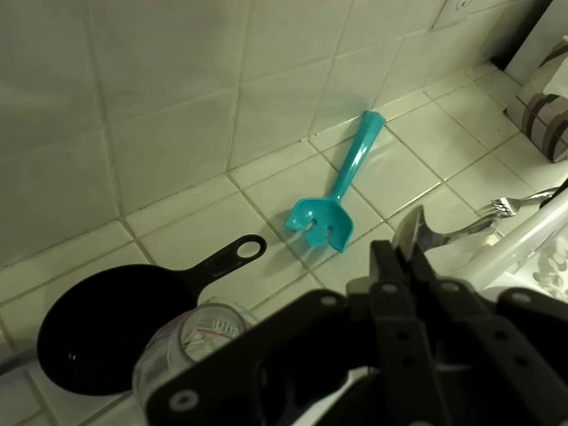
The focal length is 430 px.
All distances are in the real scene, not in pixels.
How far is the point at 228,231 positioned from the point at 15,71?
215 mm

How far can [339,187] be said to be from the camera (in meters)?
0.464

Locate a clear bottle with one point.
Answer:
(192, 339)

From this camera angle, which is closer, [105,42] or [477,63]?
[105,42]

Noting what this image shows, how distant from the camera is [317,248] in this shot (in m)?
0.427

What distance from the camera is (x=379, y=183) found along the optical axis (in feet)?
1.627

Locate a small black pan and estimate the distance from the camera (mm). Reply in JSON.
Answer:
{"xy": [115, 331], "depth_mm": 337}

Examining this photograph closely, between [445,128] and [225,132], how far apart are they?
1.074ft

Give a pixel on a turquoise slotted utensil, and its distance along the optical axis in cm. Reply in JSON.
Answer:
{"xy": [322, 222], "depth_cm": 44.0}

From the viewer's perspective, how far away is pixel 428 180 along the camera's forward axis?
51.5 centimetres

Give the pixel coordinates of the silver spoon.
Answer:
(440, 238)

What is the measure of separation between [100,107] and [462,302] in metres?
0.271

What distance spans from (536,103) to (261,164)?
400 millimetres

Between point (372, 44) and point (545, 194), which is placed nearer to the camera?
point (372, 44)

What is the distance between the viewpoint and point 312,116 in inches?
19.05

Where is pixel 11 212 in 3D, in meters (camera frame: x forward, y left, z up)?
(0.324, 0.192, 0.001)

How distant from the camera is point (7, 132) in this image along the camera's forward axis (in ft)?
0.904

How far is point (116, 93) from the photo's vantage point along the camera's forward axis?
0.989 ft

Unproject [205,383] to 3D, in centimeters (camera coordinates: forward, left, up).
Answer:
(9.1, 1.6, -3.5)

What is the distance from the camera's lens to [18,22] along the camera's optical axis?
0.233 m

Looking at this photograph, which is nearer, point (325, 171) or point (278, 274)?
point (278, 274)
